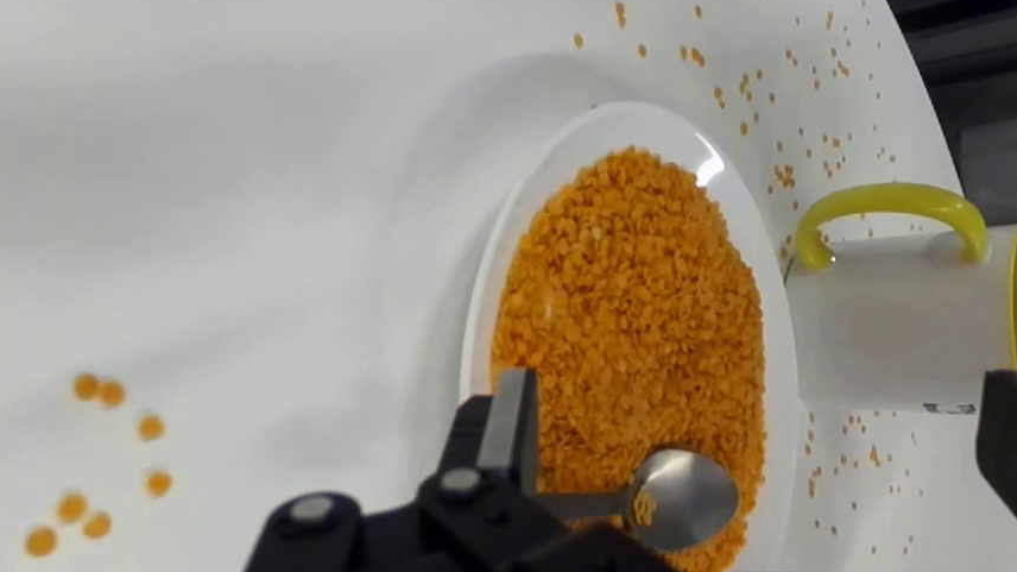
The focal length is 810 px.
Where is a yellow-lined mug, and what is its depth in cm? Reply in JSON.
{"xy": [921, 307], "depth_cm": 33.0}
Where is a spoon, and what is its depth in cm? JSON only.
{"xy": [683, 489], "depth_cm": 26.6}
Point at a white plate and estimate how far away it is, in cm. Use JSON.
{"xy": [620, 126], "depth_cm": 25.2}
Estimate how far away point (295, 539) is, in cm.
10.2
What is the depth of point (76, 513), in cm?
14.0
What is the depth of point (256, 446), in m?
0.166
